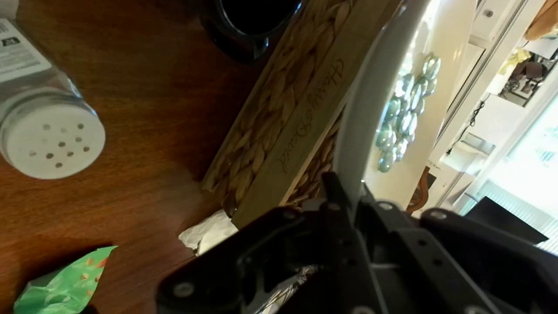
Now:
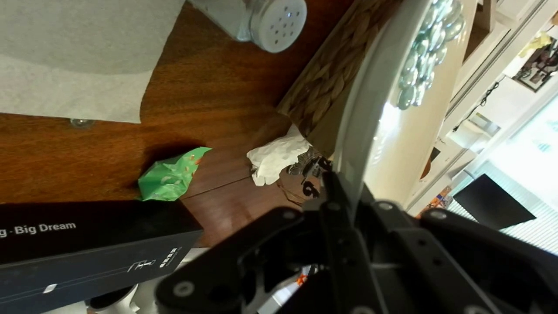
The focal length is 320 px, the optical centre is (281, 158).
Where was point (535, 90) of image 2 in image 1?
[526, 101]
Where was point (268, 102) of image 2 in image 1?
[192, 178]
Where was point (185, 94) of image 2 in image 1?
[50, 200]
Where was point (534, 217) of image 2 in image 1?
[546, 238]
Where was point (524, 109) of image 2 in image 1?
[517, 123]
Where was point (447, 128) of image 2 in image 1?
[439, 152]
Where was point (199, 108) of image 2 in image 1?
[82, 209]
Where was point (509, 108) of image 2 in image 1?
[500, 125]
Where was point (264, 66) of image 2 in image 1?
[165, 147]
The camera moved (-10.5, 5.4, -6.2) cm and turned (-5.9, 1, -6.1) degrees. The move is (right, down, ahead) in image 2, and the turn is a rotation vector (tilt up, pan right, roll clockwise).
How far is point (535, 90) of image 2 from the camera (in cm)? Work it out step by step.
Same point in image 1: (526, 101)
Lens distortion: small
Corrected for the turn = (526, 101) rotated by (5.9, -1, 6.1) degrees = (528, 94)
Parallax in x = 528 - 535 = -7 px, too small to triangulate
Depth ≈ 191.3 cm
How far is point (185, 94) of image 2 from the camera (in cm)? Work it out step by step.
Same point in image 1: (50, 200)
Lens distortion: small
Corrected for the turn = (50, 200) rotated by (5.9, -1, 6.1) degrees = (41, 142)
Parallax in x = 41 - 185 = -144 px
Pixels from centre = 41 - 281 = -240 px
Depth = (focal length * move right - pixels from centre * move ahead) / parallax = (320 * (-10.5) - (-240) * (-6.2)) / (-144) = (-3360 - 1488) / (-144) = -4848 / (-144) = 33.7 cm
